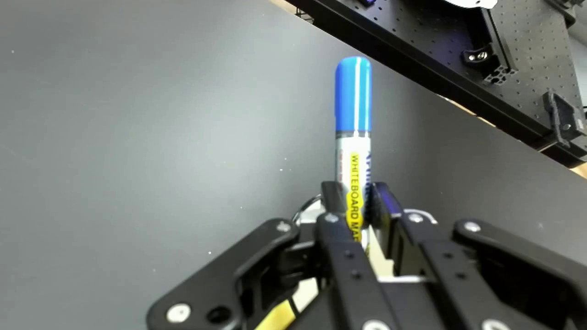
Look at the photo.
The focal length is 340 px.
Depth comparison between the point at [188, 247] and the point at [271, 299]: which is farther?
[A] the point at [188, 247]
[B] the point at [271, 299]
[A] the point at [188, 247]
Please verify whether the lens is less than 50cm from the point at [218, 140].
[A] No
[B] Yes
[B] Yes
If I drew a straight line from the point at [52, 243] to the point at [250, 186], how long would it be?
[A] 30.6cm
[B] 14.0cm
[B] 14.0cm
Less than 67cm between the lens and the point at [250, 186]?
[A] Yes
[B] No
[A] Yes
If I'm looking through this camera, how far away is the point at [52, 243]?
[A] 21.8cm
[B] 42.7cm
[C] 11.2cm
[A] 21.8cm
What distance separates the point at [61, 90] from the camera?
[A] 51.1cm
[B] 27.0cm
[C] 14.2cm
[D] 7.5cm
[B] 27.0cm
